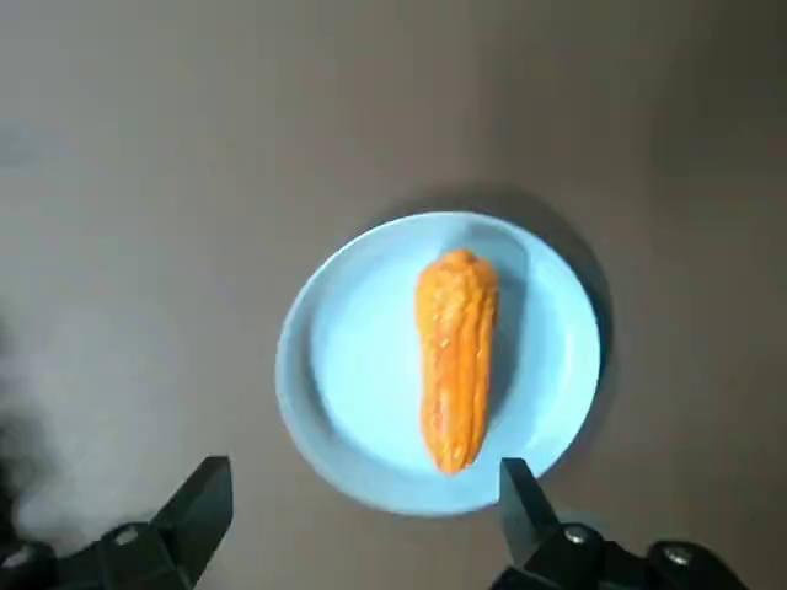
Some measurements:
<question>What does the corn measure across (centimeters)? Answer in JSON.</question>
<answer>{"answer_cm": 3.6}</answer>
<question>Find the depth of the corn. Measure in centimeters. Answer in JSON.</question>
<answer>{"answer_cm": 24.6}</answer>
